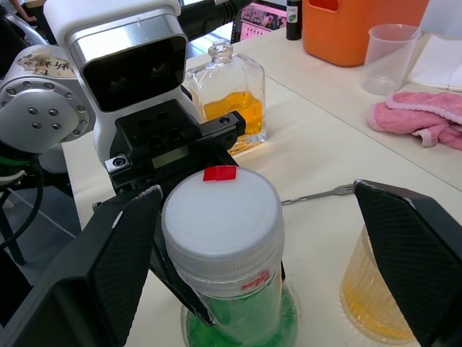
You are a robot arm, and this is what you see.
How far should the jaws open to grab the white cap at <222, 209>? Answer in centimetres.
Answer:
3.6
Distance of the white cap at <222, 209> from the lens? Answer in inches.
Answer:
3.5
